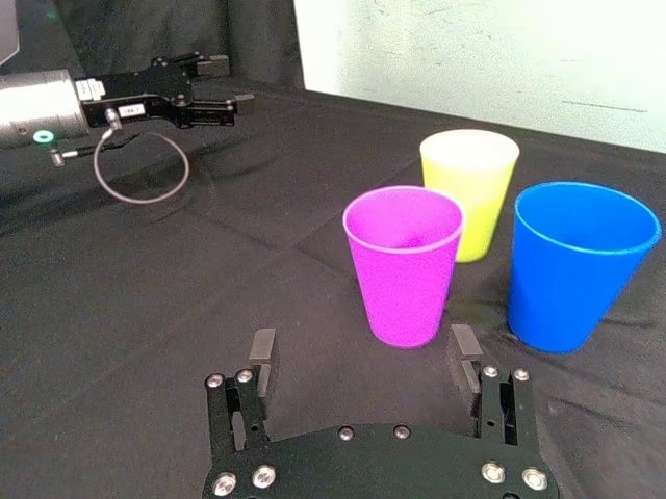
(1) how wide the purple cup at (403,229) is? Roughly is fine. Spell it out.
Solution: Five centimetres
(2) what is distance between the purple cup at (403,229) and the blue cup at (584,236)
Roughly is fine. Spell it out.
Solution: Ten centimetres
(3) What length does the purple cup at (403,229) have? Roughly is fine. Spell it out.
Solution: Nine centimetres
